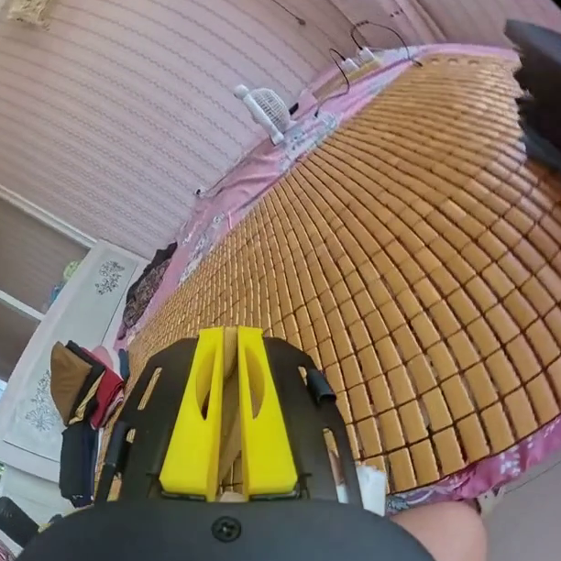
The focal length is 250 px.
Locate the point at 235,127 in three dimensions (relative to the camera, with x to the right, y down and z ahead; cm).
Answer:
(-28.6, -115.8, 175.7)

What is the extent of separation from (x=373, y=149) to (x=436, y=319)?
1.492 feet

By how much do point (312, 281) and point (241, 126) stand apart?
5.821 feet

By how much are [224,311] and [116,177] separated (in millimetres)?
1887

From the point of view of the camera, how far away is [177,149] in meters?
1.77

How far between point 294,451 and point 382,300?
30.4 cm

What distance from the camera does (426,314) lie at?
27.8 centimetres

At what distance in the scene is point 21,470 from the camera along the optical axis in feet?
1.95

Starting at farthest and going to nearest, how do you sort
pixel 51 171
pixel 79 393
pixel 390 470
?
pixel 51 171
pixel 79 393
pixel 390 470

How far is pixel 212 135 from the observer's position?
69.31 inches

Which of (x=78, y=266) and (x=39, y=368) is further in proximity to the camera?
(x=78, y=266)

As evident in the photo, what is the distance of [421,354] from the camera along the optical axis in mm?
257

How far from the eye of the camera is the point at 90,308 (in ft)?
4.88

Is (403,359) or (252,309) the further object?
(252,309)

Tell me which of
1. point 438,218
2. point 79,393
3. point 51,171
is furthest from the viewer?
point 51,171

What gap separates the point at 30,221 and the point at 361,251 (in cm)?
264.6

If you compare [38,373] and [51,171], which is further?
[51,171]

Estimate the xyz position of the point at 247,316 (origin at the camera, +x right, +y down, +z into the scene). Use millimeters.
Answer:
(-70, 76, 536)

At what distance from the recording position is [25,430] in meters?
0.71

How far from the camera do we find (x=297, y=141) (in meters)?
1.01

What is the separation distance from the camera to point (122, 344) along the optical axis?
1368mm

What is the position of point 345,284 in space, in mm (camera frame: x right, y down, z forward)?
(100, 5, 397)

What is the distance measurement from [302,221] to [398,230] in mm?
267
